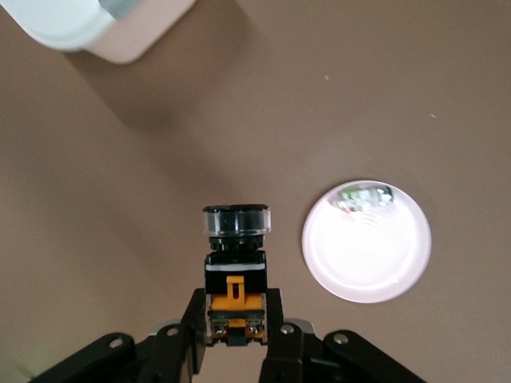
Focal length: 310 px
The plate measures 18.8 centimeters across.
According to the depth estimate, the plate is 47.1 centimeters from the camera.
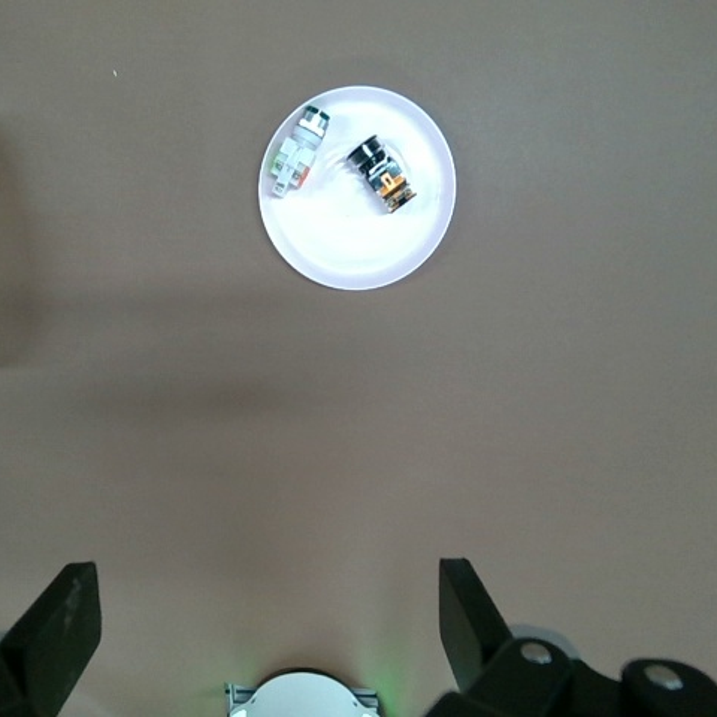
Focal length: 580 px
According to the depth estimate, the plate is 56.3 centimeters from the camera.
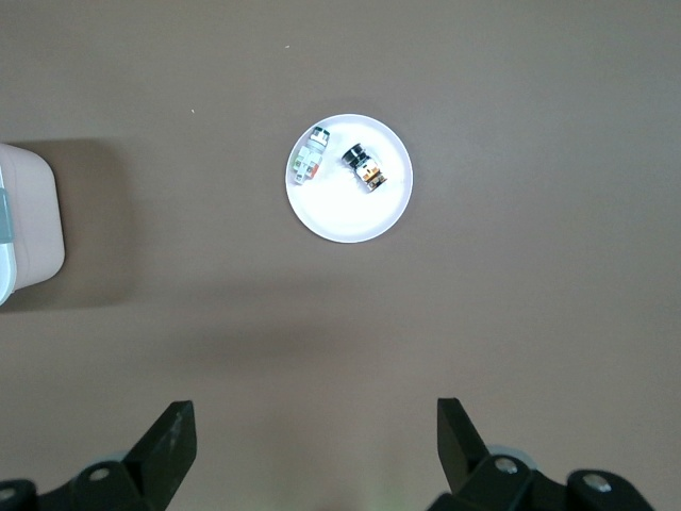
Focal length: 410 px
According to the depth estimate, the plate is 61.6 centimeters from the camera.
